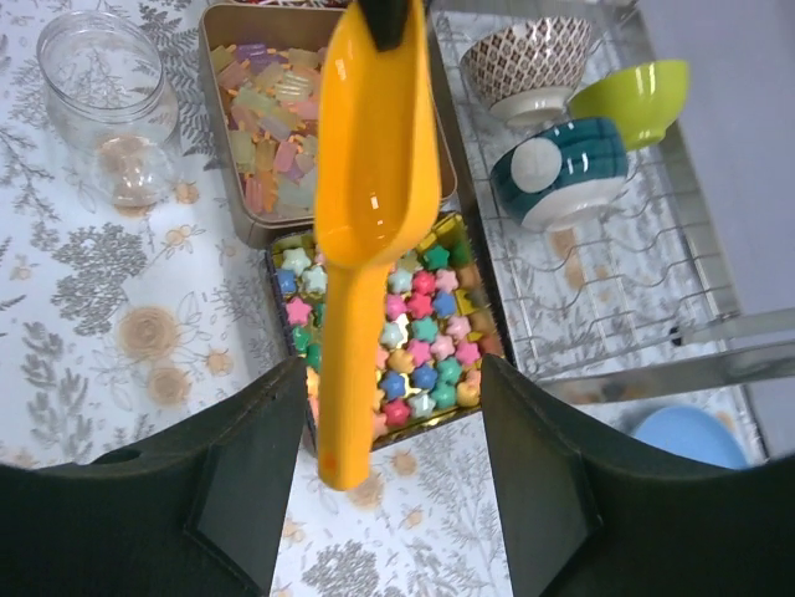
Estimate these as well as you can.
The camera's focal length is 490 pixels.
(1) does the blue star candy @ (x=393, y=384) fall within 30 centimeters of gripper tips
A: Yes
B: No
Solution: A
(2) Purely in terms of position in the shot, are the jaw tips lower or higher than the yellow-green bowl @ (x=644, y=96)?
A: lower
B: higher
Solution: A
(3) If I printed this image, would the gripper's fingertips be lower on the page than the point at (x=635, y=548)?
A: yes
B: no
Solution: B
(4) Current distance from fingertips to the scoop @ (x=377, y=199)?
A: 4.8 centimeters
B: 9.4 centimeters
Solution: B
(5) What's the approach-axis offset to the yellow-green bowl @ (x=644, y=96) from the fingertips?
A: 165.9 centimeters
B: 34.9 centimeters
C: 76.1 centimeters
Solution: B
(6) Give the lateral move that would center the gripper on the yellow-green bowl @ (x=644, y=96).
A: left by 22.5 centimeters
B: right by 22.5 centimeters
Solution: B
